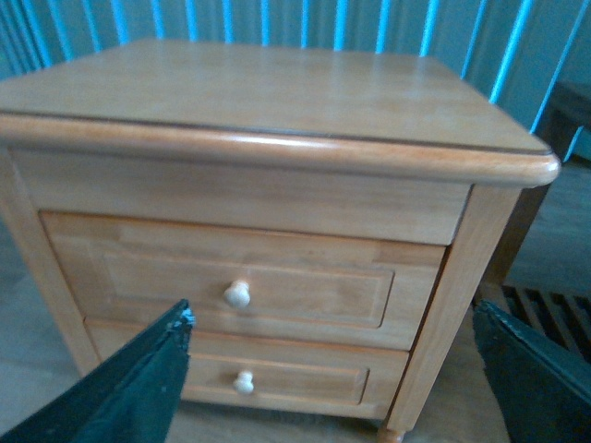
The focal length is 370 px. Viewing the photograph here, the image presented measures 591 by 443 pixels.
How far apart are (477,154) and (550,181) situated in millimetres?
58

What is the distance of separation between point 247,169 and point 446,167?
0.479 feet

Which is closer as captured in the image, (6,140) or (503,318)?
(503,318)

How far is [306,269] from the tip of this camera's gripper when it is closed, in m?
0.245

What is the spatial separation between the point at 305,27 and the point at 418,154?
1355 millimetres

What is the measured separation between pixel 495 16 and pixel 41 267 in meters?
1.574

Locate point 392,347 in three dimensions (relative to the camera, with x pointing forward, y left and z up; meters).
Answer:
(0.400, -0.106, -0.133)

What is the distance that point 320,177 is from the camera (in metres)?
0.283

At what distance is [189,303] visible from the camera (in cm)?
38.4

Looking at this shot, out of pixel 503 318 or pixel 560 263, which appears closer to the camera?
pixel 503 318

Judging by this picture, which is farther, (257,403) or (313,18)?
(313,18)

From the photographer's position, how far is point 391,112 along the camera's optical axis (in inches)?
12.51

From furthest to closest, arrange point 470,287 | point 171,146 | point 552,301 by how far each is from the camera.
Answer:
point 552,301
point 470,287
point 171,146

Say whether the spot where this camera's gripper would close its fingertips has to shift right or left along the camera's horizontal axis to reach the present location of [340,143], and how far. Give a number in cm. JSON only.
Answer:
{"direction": "right", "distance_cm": 2.4}

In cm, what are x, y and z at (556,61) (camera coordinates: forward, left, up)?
(133.1, -95.1, 60.2)

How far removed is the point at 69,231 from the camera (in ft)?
1.117

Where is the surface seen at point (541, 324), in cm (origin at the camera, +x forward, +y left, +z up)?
(73.8, -49.8, -20.0)

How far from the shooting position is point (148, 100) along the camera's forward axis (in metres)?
0.312

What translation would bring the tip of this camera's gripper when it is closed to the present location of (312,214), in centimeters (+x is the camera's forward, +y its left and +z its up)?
(20.4, -0.6, 3.2)

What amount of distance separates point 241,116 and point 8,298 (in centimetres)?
79.8

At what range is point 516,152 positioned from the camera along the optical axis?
0.258 meters

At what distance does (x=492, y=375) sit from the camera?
0.297 ft

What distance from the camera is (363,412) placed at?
19.02 inches

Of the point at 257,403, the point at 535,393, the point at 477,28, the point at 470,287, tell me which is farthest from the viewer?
the point at 477,28

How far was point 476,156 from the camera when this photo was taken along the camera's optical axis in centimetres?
25.7

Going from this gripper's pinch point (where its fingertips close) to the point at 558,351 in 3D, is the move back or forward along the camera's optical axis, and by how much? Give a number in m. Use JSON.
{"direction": "back", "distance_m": 0.023}

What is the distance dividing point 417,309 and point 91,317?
355 mm
